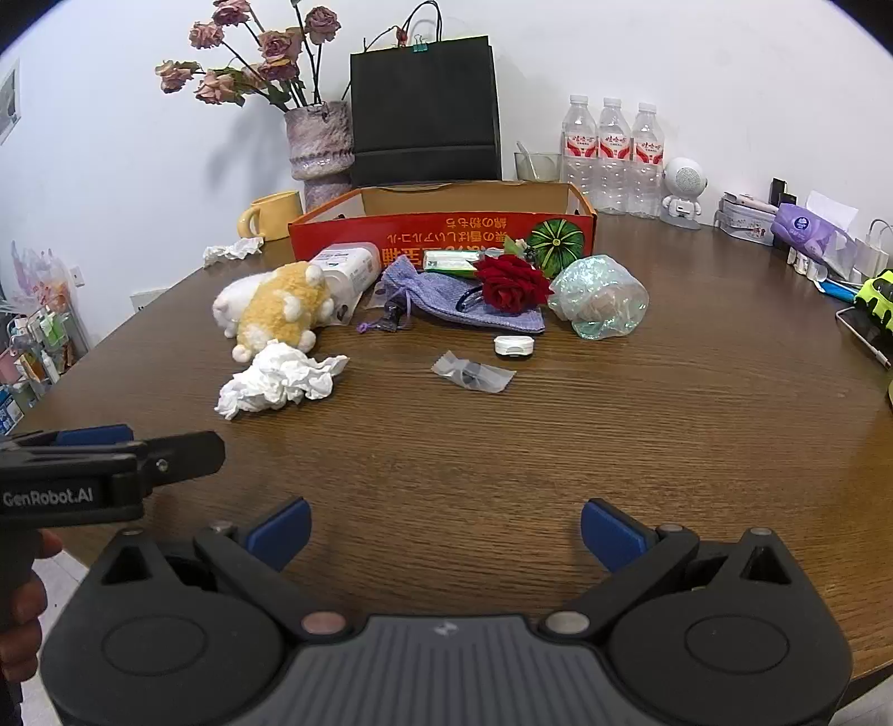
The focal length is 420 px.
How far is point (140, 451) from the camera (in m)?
0.121
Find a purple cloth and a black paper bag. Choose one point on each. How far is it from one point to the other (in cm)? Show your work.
Purple cloth: pixel (435, 293), depth ≈ 33.3 cm
Black paper bag: pixel (426, 109), depth ≈ 57.2 cm
Gap in the image plane ≈ 40.3 cm
Depth gap = 57.2 − 33.3 = 23.9 cm
Total distance = √(gap in the image plane² + depth gap²) = √(40.3² + 23.9²) = 46.9 cm
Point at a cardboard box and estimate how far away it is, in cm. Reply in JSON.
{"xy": [460, 215], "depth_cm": 37.7}
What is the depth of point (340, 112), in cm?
61.2
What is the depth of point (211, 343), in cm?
35.7
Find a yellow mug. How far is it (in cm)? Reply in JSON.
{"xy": [268, 218], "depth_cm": 63.7}
